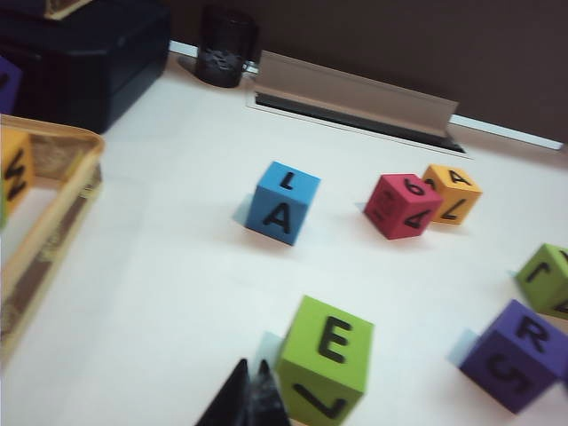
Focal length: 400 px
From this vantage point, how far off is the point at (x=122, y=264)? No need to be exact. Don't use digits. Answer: thirty-one centimetres
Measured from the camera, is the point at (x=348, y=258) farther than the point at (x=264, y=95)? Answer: no
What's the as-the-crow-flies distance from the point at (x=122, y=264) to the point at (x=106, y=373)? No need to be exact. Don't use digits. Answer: nine centimetres
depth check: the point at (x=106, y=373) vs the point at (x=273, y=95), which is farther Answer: the point at (x=273, y=95)
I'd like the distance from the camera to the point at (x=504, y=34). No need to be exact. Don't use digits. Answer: seventy centimetres
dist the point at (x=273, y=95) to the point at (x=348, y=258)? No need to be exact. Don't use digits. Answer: thirty-eight centimetres
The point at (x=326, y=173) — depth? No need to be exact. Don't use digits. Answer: fifty-one centimetres
